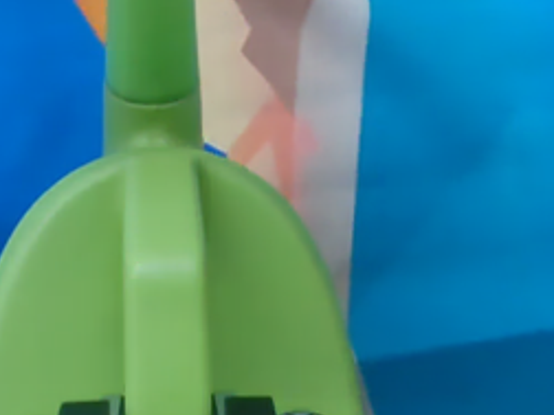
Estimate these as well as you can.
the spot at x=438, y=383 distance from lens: 462 mm.
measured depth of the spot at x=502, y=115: 463 mm.
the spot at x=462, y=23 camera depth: 460 mm.
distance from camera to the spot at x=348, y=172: 456 mm.
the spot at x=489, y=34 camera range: 462 mm.
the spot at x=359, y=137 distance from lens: 456 mm.
